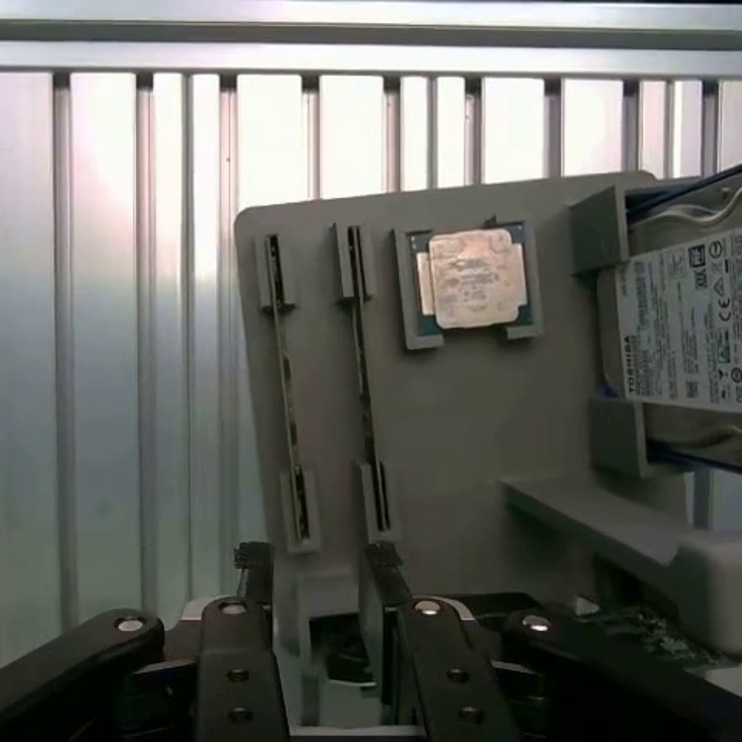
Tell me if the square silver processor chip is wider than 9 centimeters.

no

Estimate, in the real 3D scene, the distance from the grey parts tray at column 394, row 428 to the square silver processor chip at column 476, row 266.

8.4 centimeters

